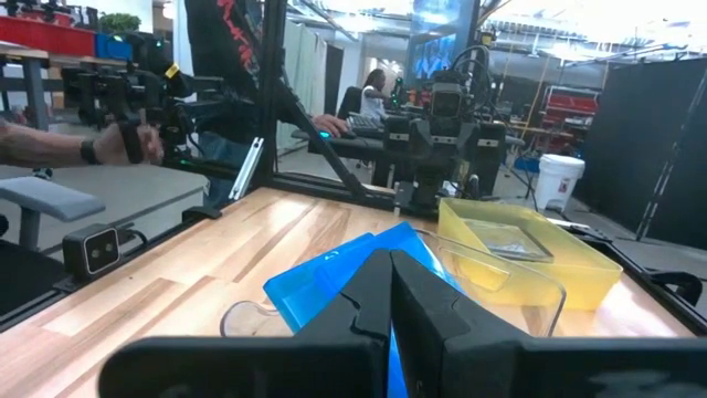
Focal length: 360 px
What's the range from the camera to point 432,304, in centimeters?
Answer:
Roughly 7.0 centimeters
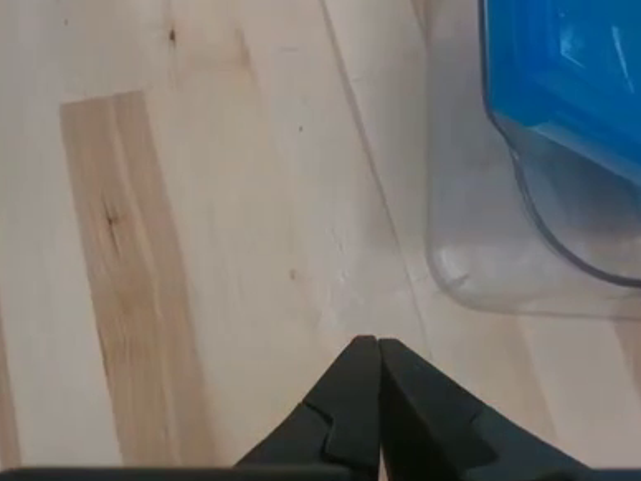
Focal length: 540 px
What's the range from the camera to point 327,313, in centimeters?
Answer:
Roughly 23.2 centimeters
